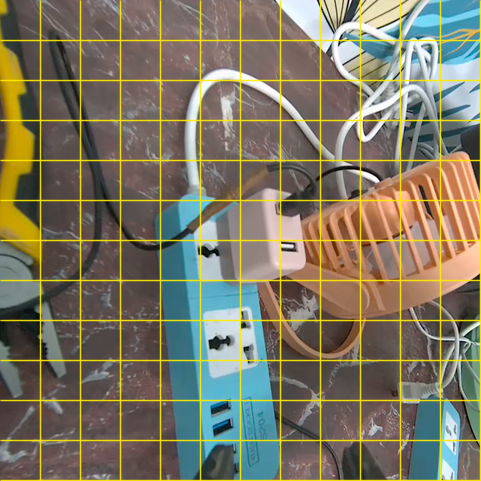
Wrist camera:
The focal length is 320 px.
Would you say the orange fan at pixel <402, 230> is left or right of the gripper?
right
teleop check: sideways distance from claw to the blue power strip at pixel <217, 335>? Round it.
0.04 m to the left
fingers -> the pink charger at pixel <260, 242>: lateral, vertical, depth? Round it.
0.01 m to the left, 0.03 m up and 0.09 m forward
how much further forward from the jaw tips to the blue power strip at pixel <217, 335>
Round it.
0.09 m
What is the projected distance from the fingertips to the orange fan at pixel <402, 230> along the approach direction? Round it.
0.12 m
